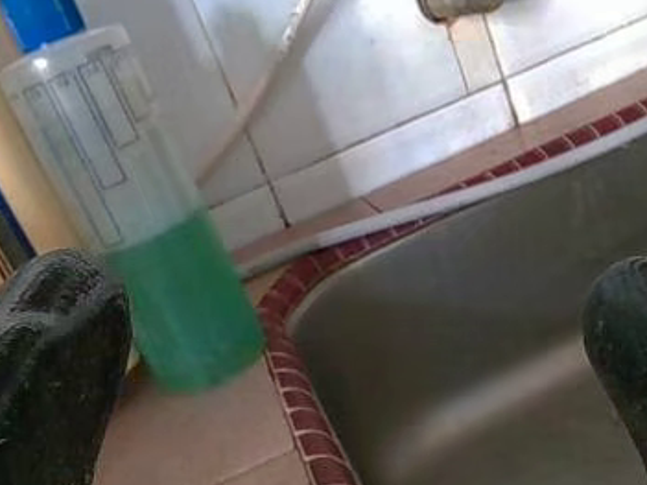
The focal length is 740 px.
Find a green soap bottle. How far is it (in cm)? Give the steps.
Location: (80, 94)
Edges: (62, 199), (170, 145)
Apparent size = sqrt((170 - 62)^2 + (199 - 145)^2) = 121 px
Actual size: about 5.4 cm
Distance = focal length * actual size / apparent size = 740 * 5.4 / 121 = 33.0 cm
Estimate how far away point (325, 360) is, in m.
0.440
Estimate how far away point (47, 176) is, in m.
0.334
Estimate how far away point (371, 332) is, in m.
0.479
